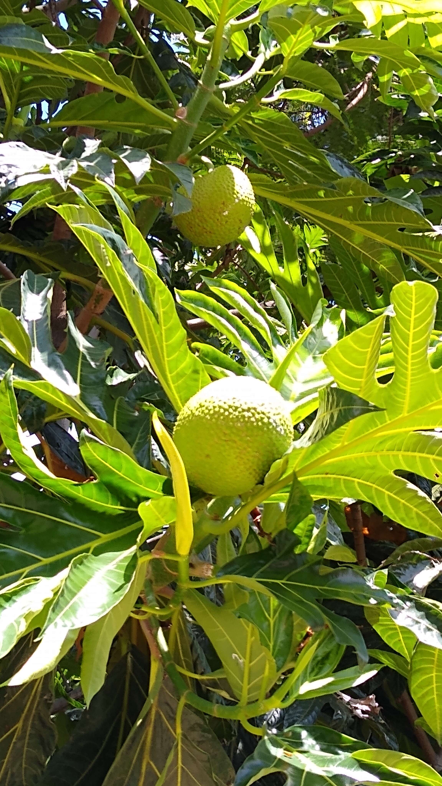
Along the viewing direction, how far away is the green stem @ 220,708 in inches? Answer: 46 inches
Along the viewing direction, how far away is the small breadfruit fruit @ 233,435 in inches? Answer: 43 inches
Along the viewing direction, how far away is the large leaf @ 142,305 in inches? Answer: 44 inches
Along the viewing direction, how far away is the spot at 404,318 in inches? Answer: 41 inches
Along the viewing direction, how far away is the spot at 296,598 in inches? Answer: 42 inches
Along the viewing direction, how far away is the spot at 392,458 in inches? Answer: 44 inches
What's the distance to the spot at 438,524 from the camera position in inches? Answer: 45 inches
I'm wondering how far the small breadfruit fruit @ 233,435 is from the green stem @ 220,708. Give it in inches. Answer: 13 inches
